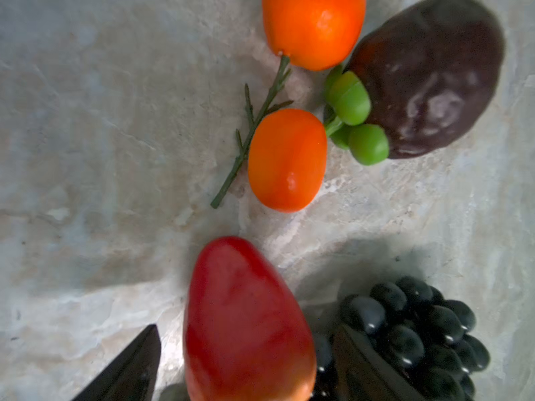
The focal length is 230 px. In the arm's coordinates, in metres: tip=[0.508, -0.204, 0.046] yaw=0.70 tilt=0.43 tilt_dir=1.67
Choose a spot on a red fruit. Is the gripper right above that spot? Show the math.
Red fruit: at (243, 295)
Where the gripper would land: (244, 336)
Error right in the picture ≈ 0.000 m
Error up in the picture ≈ 0.017 m
Picture right, in the arm's axes = (cos(yaw), sin(yaw)) = (cos(0.70), sin(0.70)) = (0.765, 0.644)
Picture up, in the arm's axes = (-sin(yaw), cos(yaw)) = (-0.644, 0.765)
Move = error right × picture right + error up × picture up = 0.000 × (0.765, 0.644) + 0.017 × (-0.644, 0.765) = (-0.011, 0.013) m
Target = tip + move = (0.508, -0.204) + (-0.011, 0.013) = (0.497, -0.191) m
Length of the move = √((-0.011)² + 0.013²) = 0.017 m
Lined up (within 0.02 m)? 0.017 < 0.02, so yes
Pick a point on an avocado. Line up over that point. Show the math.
Avocado: at (434, 76)
Where the gripper would land: (244, 336)
Error right in the picture ≈ 0.066 m
Error up in the picture ≈ 0.096 m
Picture right, in the arm's axes = (cos(yaw), sin(yaw)) = (cos(0.70), sin(0.70)) = (0.765, 0.644)
Picture up, in the arm's axes = (-sin(yaw), cos(yaw)) = (-0.644, 0.765)
Move = error right × picture right + error up × picture up = 0.066 × (0.765, 0.644) + 0.096 × (-0.644, 0.765) = (-0.011, 0.116) m
Target = tip + move = (0.508, -0.204) + (-0.011, 0.116) = (0.497, -0.088) m
Length of the move = √((-0.011)² + 0.116²) = 0.117 m
Lined up before moving (within 0.02 m)? 0.117 ≥ 0.02, so no
